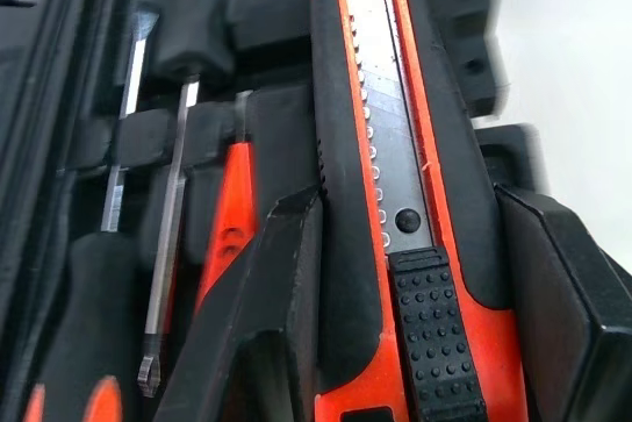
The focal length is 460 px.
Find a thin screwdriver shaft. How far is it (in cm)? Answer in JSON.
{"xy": [148, 378], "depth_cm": 11.4}
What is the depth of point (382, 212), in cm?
10.2
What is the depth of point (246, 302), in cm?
6.3
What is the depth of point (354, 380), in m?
0.083
